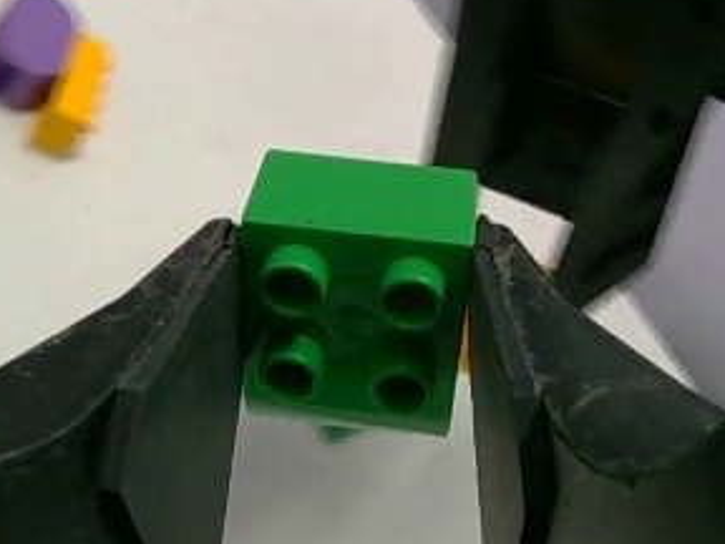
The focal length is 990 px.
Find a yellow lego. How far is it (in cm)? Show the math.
Pixel: (69, 112)
Edge pixels: (48, 152), (105, 45)
Size in the image = √((105 - 48)² + (152 - 45)²) = 121 px
Actual size ≈ 6.8 cm
Depth = focal length × actual size / size in the image = 990 × 6.8 / 121 = 55.6 cm
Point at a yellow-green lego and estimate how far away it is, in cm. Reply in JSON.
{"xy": [353, 248], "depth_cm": 13.4}
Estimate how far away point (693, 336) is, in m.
0.899
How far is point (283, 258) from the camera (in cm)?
13.2
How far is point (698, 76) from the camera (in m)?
0.274
